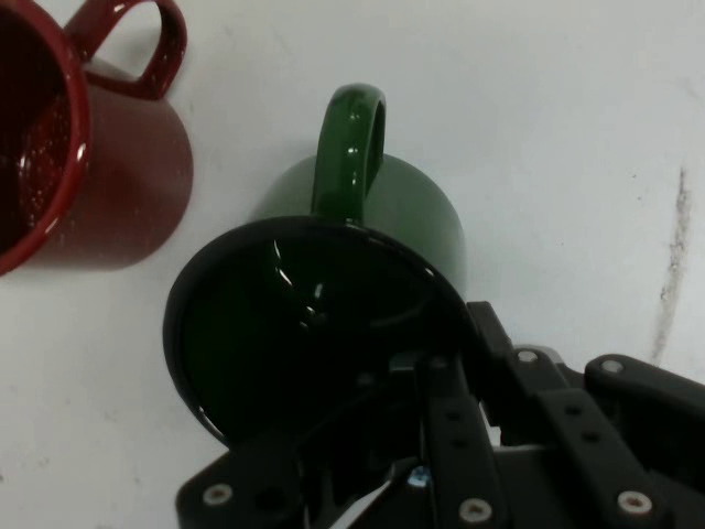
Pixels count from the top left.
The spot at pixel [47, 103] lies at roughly 29.3 cm from the camera.
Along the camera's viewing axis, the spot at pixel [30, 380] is 32.1 cm out.
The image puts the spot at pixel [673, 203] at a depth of 26.7 cm.
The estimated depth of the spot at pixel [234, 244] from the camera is 16.8 cm.
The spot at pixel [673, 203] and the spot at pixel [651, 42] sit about 6.5 cm from each other.
